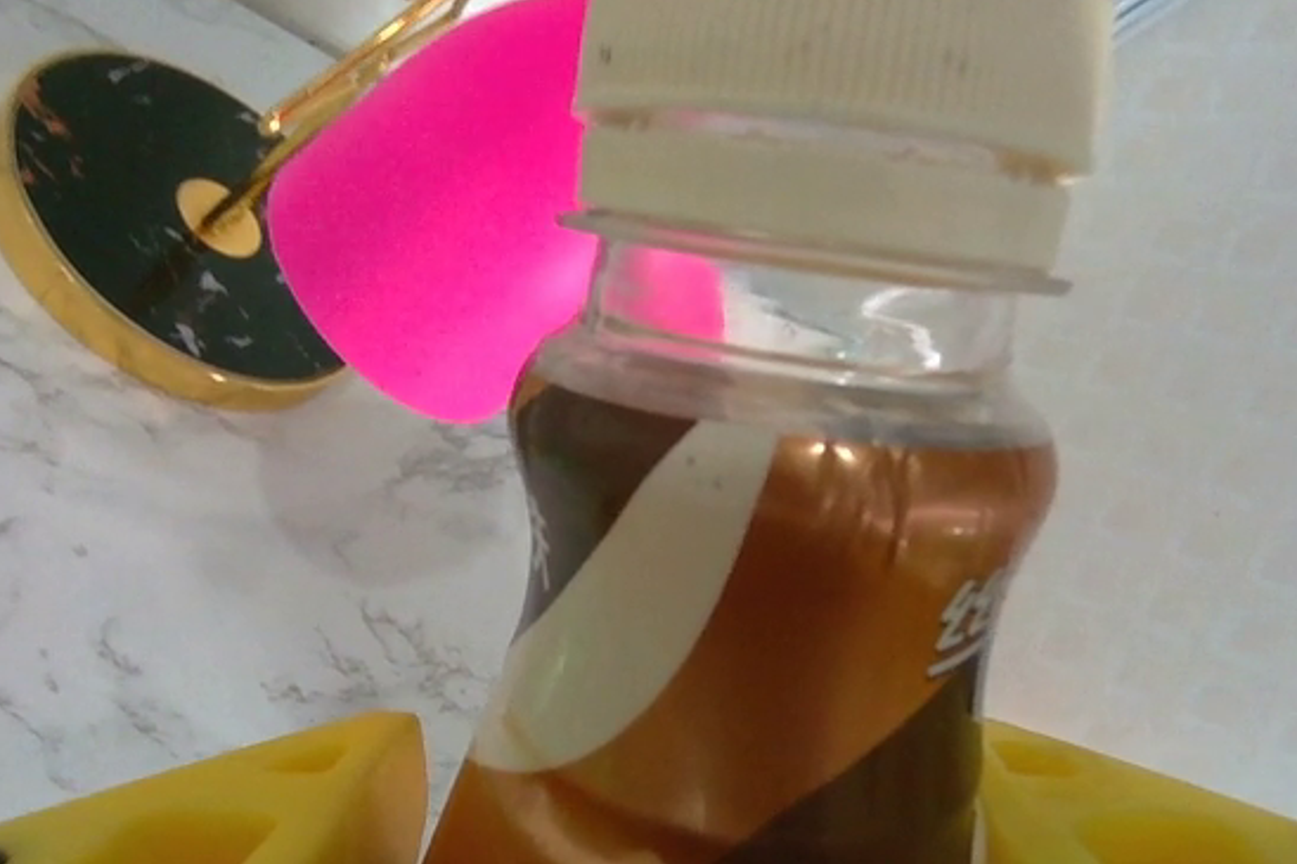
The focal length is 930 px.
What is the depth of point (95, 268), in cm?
31.4
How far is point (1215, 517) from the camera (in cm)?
60.0
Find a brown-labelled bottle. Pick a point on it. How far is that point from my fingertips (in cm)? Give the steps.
Where the fingertips would meet: at (664, 760), depth ~ 9.5 cm
Brown-labelled bottle: at (708, 836), depth ~ 6.3 cm
Forward = object depth - fingertip depth = 6.3 - 9.5 = -3.2 cm
Right of the fingertips ~ 0.3 cm
Down from the fingertips ~ -0.5 cm
Distance = sqrt(forward**2 + right**2 + down**2) = sqrt((-3.2)**2 + 0.3**2 + (-0.5)**2) = 3.3 cm
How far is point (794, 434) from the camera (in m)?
0.060
